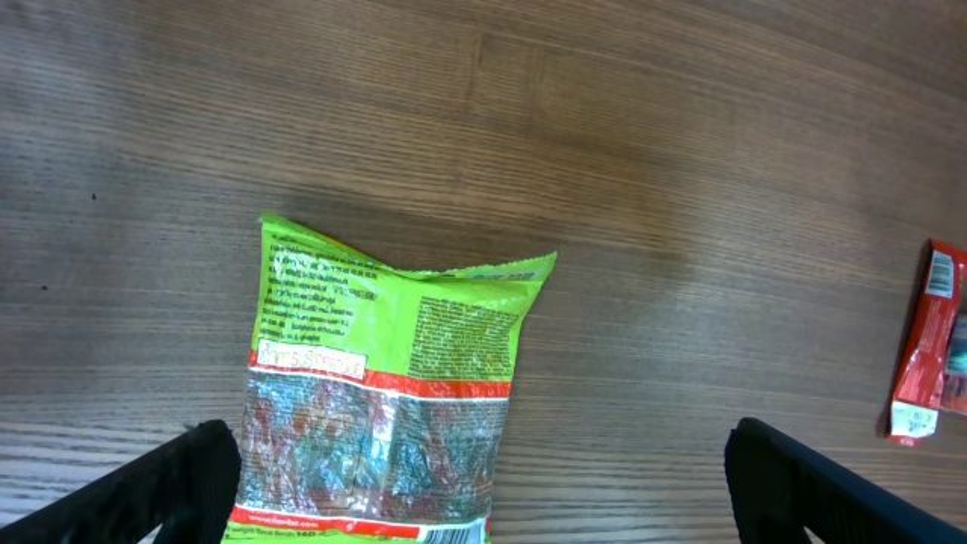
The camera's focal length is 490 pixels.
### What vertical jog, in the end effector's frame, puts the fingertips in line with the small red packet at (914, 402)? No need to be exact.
For the arm to point straight at the small red packet at (914, 402), its up/down shift in the gripper frame is 17 centimeters down.

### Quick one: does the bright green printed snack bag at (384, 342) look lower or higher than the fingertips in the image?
In the image, the bright green printed snack bag at (384, 342) appears higher than the fingertips.

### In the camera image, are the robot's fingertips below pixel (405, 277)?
Yes.

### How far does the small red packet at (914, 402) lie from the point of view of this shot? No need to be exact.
Roughly 36 centimeters from the viewpoint.

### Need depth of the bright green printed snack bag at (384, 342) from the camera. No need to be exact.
23 centimeters from the camera.

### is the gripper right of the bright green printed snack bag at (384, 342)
Yes

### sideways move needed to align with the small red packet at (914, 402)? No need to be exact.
From here, 32 centimeters to the right.

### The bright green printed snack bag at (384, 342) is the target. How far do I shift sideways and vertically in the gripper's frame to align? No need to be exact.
Move 5 centimeters to the left and 6 centimeters down.

